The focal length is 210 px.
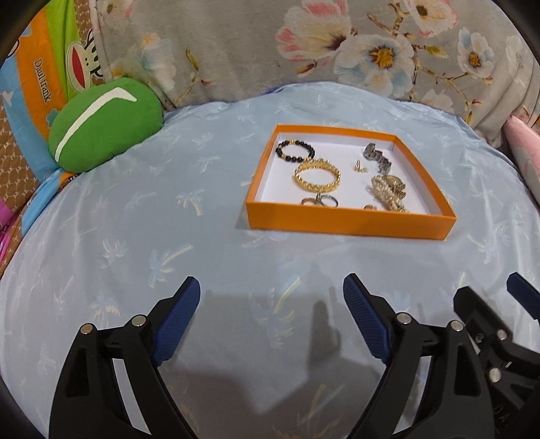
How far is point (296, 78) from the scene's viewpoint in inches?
17.16

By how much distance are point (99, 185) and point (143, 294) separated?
0.29 metres

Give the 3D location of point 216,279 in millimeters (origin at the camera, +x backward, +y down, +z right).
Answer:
(-155, 47, -43)

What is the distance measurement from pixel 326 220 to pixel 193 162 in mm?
230

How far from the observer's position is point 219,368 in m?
0.10

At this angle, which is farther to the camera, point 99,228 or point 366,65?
point 366,65

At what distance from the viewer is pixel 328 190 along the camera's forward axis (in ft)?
0.74

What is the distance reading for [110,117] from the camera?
36.1 centimetres

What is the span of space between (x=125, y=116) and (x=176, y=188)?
1.165 feet

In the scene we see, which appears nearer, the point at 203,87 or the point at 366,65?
the point at 366,65

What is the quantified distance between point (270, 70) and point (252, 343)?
1.792ft

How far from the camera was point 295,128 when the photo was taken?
313 millimetres

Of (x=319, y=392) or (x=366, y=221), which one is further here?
(x=366, y=221)

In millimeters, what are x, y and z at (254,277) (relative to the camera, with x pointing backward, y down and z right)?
(-156, 44, -12)

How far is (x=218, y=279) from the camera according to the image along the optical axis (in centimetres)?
15.5

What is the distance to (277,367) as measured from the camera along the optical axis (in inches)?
4.12

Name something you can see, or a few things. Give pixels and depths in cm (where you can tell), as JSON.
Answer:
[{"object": "stiff gold bangle", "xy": [317, 176]}, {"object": "soft blue bedspread", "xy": [168, 236], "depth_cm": 19.2}, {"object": "pearl strand", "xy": [387, 198]}, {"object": "orange tray", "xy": [347, 222], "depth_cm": 16.7}]

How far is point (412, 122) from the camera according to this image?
13.59 inches
